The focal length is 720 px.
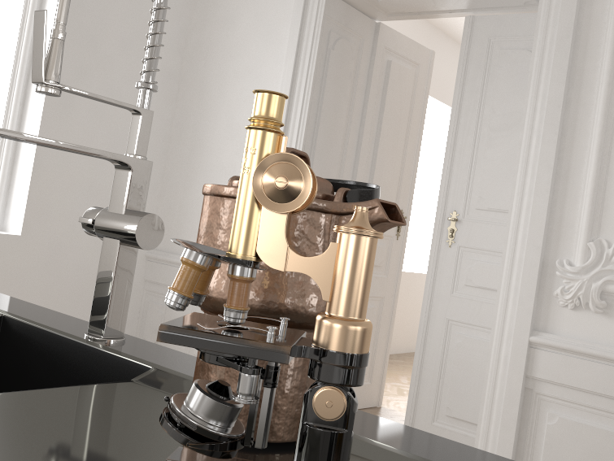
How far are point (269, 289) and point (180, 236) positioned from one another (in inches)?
149

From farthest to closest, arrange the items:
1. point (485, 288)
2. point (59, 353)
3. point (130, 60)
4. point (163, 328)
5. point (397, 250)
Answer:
point (397, 250) > point (130, 60) > point (485, 288) > point (59, 353) > point (163, 328)

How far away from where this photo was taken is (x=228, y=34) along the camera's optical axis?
169 inches

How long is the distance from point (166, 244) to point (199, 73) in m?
1.07

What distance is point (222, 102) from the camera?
14.0ft

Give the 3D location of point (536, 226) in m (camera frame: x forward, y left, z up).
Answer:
(3.03, -0.97, 0.02)

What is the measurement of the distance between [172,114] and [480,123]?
74.5 inches

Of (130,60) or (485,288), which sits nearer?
(485,288)

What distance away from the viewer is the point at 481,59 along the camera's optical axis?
390 centimetres

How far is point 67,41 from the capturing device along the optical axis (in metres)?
3.84

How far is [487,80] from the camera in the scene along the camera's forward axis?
388 centimetres

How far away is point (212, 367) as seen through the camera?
0.69 metres

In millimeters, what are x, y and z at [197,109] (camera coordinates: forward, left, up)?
(4379, 671, 741)

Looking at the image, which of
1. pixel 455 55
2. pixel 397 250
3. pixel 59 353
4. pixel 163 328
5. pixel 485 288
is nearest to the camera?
pixel 163 328

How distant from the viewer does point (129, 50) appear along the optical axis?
4166 mm

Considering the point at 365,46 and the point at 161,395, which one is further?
the point at 365,46

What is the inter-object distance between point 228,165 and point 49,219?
1.03 m

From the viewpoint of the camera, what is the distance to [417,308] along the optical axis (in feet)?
24.4

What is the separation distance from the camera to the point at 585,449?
2.87m

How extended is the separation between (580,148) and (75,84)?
8.60ft

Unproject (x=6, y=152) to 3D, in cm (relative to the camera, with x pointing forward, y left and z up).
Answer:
(383, 159, 42)

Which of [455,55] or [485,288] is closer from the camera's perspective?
[485,288]

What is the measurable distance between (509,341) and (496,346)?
0.23ft
